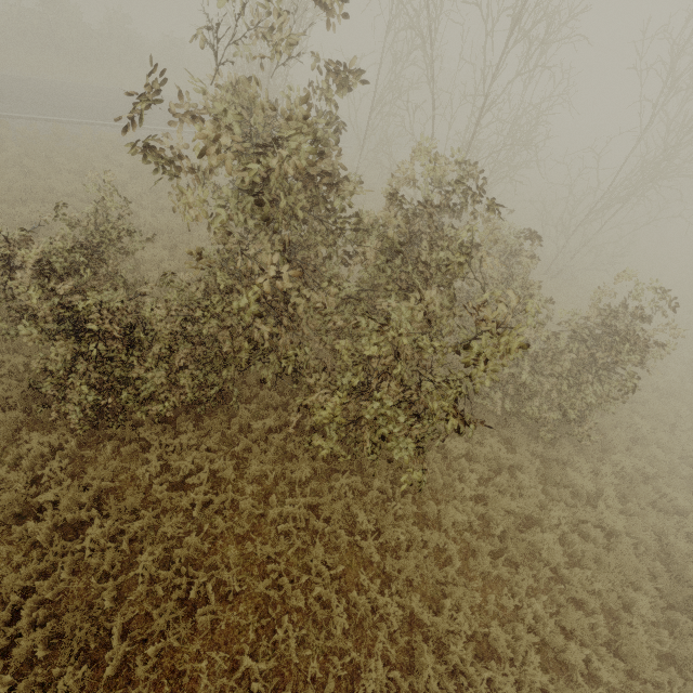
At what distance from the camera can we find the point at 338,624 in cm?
611

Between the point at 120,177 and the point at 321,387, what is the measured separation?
49.3 ft

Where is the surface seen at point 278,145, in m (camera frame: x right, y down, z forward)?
(-0.93, -2.77, 4.79)

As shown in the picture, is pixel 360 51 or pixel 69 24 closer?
pixel 69 24

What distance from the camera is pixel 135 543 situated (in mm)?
6613

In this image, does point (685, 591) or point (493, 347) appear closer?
point (493, 347)

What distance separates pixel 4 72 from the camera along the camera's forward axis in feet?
70.6

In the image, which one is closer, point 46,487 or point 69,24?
point 46,487

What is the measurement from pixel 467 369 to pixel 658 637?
22.7ft

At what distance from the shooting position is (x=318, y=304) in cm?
577

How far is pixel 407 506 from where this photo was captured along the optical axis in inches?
317

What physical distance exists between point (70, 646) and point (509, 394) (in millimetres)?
10605

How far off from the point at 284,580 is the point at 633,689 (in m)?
7.12

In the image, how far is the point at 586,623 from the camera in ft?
23.2

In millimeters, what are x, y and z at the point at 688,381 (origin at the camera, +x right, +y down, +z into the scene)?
(14512, 1495, 14719)

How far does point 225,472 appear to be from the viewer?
7.57 metres

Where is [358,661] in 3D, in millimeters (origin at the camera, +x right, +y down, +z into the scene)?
(221, 5575, 6141)

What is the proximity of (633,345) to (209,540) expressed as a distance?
10084 mm

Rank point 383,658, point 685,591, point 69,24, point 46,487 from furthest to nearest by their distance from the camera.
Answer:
point 69,24
point 685,591
point 46,487
point 383,658

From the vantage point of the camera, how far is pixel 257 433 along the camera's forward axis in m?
8.41

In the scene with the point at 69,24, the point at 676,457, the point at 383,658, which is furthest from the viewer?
the point at 69,24

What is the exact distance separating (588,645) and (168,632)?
26.5 feet

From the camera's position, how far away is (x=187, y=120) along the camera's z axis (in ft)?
17.7
